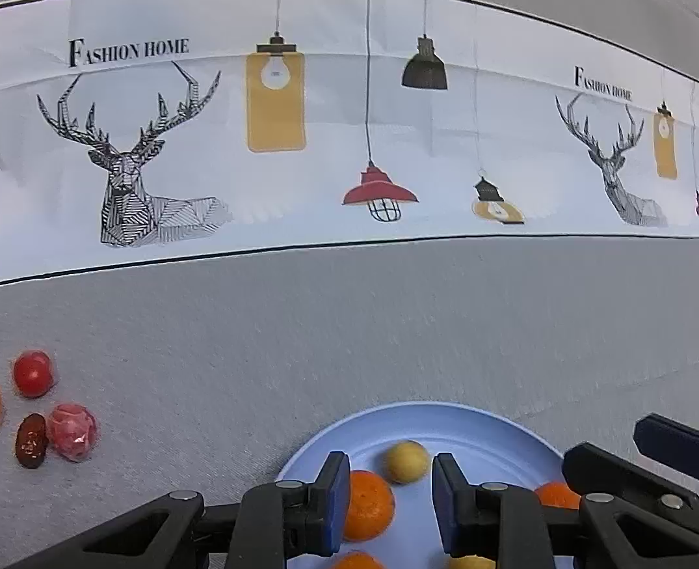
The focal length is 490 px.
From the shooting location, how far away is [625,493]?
0.419 feet

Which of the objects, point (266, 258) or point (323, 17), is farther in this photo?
point (323, 17)

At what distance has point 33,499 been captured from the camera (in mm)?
215

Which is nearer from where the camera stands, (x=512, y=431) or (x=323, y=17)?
(x=512, y=431)

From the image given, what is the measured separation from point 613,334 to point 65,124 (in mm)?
571

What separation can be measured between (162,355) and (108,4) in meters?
0.361

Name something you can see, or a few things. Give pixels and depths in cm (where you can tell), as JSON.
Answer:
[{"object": "dark date", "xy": [32, 441], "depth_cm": 22.9}, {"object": "light blue plate", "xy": [473, 422], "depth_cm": 27.9}, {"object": "printed white band", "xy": [369, 126]}]

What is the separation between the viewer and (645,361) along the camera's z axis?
1.220 ft

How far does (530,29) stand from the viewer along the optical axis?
53.4cm

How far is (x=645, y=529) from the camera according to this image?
0.221 ft

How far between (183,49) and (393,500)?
0.453 m

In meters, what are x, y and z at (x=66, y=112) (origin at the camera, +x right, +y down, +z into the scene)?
(-0.288, -0.181, 0.409)

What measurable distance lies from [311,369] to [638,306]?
0.345m

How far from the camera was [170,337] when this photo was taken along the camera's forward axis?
12.87 inches

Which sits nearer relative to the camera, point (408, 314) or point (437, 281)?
point (408, 314)

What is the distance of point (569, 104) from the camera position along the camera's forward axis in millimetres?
582

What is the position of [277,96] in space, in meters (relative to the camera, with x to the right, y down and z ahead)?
(-0.076, -0.197, 0.474)

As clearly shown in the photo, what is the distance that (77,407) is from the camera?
0.246 meters
